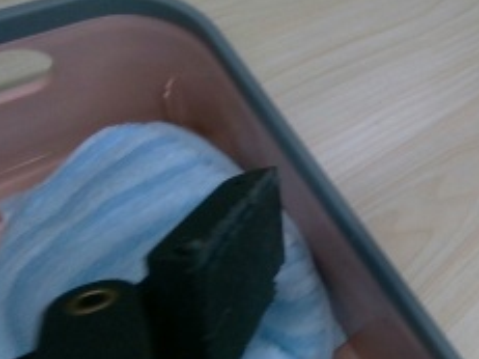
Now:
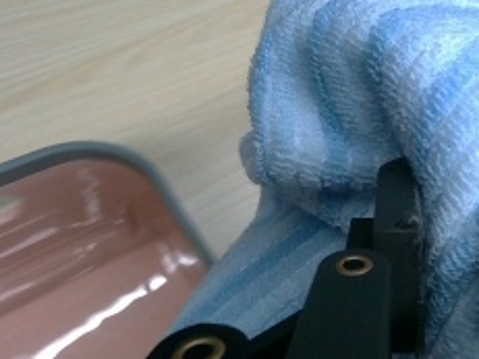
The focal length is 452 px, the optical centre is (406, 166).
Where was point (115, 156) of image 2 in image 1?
[168, 10]
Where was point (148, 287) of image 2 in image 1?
hidden
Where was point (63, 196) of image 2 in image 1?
[104, 66]
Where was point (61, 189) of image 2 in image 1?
[102, 56]
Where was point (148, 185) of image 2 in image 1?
[206, 51]
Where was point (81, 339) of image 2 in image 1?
hidden
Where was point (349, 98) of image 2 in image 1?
out of view
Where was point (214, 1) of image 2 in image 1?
out of view
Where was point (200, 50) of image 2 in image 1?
out of view
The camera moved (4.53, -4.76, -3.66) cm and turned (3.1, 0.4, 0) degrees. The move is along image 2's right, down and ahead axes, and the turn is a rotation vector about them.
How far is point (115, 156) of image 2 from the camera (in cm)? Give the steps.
In image 1: (168, 10)
Lens distortion: small
Without the rotation = (168, 10) rotated by (-3.1, -0.4, 0) degrees = (168, 36)
Parallax in y = 36 - 156 = -120 px
Pixels from centre = 36 - 166 = -130 px
Depth = (focal length * move down - pixels from centre * move ahead) / parallax = (452 * (-4.76) - (-130) * (-3.66)) / (-120) = (-2151.52 - 475.8) / (-120) = -2627.32 / (-120) = 21.9 cm
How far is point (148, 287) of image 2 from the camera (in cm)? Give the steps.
In image 1: hidden, so can't triangulate
Depth by eye: about 27.1 cm
